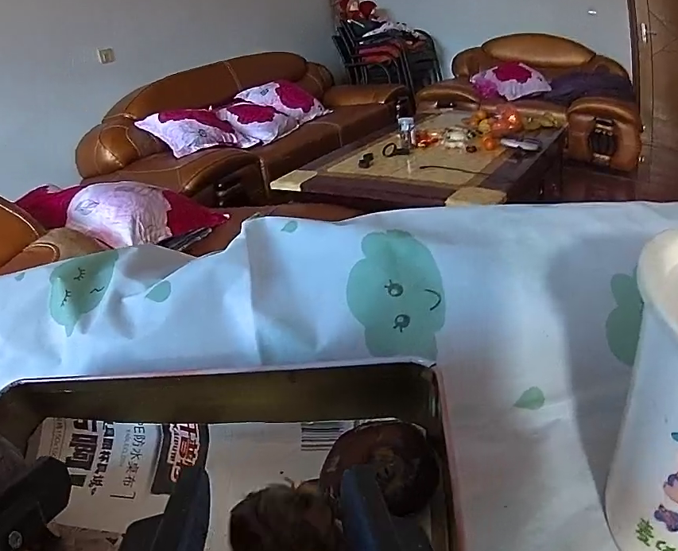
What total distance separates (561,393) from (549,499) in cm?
5.0

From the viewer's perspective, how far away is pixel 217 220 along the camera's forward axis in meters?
1.542

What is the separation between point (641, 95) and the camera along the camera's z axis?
324.1 cm

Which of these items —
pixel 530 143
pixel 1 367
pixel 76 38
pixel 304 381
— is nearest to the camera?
pixel 304 381

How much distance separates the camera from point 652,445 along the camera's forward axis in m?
0.115

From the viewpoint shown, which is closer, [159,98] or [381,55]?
[159,98]

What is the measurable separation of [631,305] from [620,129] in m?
3.034

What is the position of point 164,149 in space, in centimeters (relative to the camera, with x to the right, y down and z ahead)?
(-84.2, -64.7, 226.7)

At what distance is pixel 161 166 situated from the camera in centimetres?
205.7

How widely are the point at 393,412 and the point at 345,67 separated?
14.314 ft

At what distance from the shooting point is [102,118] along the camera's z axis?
2477 millimetres

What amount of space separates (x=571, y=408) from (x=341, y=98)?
3.394m

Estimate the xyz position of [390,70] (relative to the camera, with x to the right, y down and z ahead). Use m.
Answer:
(0.452, -1.662, 3.699)

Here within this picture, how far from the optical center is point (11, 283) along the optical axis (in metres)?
0.253

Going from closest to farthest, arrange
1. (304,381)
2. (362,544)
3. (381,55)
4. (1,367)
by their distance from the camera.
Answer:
(362,544) < (304,381) < (1,367) < (381,55)

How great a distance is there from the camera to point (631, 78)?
10.525 feet

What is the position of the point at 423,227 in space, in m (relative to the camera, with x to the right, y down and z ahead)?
(0.041, -0.023, 0.233)

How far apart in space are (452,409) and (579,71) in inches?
142.60

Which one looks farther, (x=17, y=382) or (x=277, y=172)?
(x=277, y=172)

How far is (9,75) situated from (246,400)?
103.71 inches

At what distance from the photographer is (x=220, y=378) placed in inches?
7.26

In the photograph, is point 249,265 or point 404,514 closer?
point 404,514

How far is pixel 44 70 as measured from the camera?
2116mm
